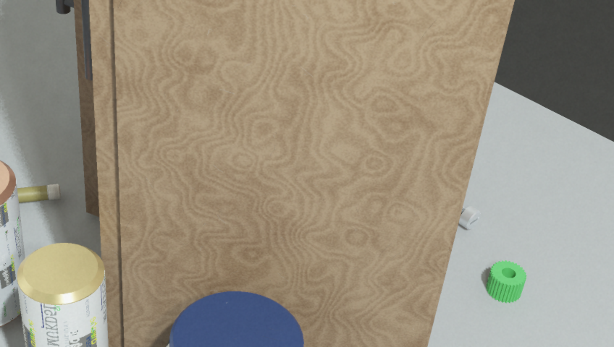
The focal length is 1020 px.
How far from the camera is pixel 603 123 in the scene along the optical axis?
2.506 meters

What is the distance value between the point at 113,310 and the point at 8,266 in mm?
95

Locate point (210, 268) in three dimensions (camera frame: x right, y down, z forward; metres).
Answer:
(-0.061, 0.060, 0.650)

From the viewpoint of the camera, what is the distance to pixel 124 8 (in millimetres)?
533

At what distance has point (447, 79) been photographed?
55.0 centimetres

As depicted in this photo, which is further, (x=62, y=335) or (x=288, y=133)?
(x=62, y=335)

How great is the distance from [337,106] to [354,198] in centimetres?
6.7

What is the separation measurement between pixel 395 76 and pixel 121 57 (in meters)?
0.148

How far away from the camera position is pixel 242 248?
0.637 m

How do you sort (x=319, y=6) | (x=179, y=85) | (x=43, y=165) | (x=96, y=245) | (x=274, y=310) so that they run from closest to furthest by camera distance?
(x=319, y=6) → (x=179, y=85) → (x=274, y=310) → (x=96, y=245) → (x=43, y=165)

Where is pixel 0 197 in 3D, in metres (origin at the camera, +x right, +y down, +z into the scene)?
(-0.208, 0.016, 0.695)

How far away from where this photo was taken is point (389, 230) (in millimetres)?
621

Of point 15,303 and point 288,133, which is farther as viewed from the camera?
point 15,303

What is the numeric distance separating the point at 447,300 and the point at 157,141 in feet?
1.099

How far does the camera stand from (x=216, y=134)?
1.909ft

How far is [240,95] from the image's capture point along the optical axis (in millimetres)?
564

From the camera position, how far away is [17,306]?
76.0cm

